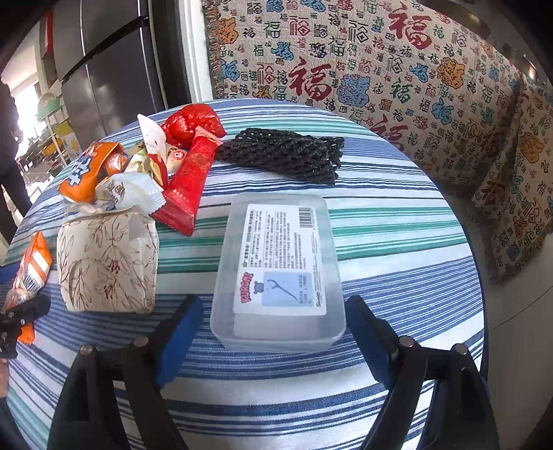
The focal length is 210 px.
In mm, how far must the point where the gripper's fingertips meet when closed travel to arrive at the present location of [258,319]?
46

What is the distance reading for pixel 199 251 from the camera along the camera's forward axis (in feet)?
0.458

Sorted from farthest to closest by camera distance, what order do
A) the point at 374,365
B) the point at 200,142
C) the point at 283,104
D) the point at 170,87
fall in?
the point at 170,87
the point at 283,104
the point at 200,142
the point at 374,365

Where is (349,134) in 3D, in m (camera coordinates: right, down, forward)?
(0.109, -0.148, 0.262)

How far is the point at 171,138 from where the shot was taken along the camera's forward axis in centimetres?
20.3

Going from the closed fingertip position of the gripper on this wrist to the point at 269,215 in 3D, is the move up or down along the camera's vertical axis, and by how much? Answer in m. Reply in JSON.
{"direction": "up", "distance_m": 0.049}

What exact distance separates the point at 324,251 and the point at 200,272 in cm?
7.8

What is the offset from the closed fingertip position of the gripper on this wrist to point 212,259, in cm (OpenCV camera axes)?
(-4.1, -2.3, 0.7)

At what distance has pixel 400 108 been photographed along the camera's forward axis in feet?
1.376

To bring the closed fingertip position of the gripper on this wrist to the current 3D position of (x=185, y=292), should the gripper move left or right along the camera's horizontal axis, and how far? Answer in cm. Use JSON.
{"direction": "left", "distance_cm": 5.6}

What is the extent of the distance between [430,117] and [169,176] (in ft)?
2.102

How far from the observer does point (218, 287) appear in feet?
0.300

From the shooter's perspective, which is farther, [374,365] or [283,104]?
[283,104]

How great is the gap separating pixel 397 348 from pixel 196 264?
0.123 metres

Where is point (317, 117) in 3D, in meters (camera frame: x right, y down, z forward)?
(0.072, -0.195, 0.298)

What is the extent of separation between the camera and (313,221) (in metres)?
0.117

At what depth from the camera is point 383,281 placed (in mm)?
125

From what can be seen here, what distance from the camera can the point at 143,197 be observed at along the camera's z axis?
0.404ft

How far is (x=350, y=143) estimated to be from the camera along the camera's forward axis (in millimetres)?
241

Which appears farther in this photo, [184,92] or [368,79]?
[184,92]

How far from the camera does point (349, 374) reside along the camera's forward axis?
0.299ft

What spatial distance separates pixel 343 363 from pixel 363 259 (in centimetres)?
7.1

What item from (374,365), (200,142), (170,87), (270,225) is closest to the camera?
(374,365)

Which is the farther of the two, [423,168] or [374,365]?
[423,168]

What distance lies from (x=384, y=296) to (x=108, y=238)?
172 mm

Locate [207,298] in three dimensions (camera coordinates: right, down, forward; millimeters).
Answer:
(-39, 36, 120)

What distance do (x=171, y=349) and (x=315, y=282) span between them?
0.229 feet
